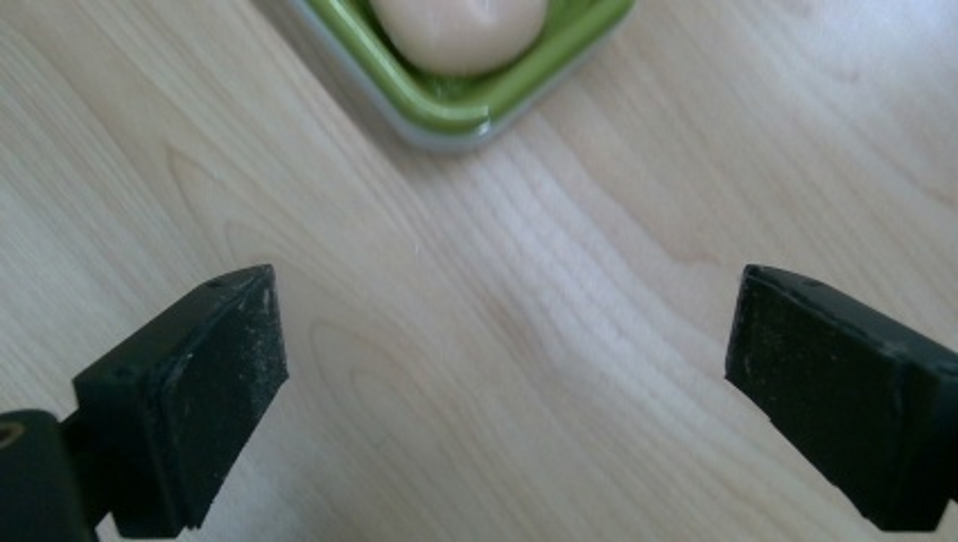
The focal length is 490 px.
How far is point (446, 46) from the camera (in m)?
0.146
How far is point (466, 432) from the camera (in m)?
0.175
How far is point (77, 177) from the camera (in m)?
0.163
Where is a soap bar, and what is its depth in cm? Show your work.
Position in the image: (457, 37)
Edge pixels: (389, 38), (536, 38)
Size in the image = 536 - 389 = 147 px
True size ≈ 4.5 cm
Depth = focal length * true size / size in the image = 490 * 4.5 / 147 = 15.0 cm
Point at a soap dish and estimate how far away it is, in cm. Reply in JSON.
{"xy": [448, 114], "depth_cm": 14.1}
